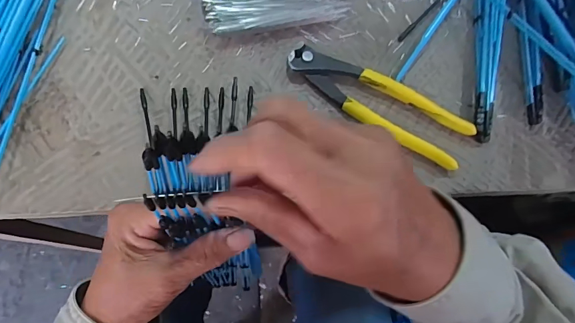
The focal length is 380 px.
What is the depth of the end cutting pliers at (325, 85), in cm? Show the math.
Opposite edges: (286, 65), (456, 160)
Actual size across the view ≈ 16.6 cm
Size in pixels = sqrt((456 - 286)^2 + (160 - 65)^2) = 195 px
Distance from the camera = focal length * actual size / size in pixels = 380 * 16.6 / 195 = 32.3 cm
